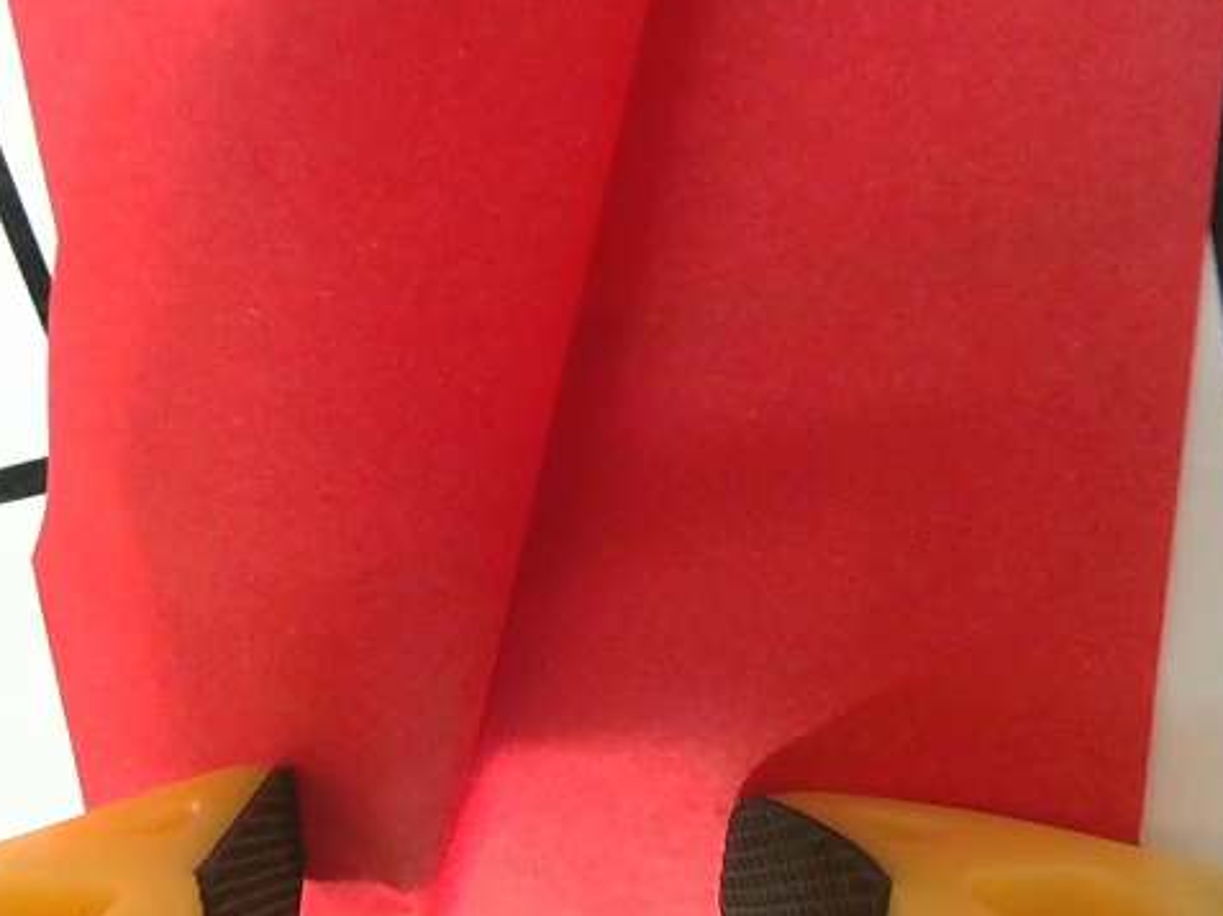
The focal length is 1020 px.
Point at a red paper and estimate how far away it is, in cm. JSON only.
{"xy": [847, 511], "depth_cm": 7.1}
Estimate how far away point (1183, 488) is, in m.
0.06
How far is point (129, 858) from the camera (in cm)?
7.2
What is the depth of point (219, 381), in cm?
8.0
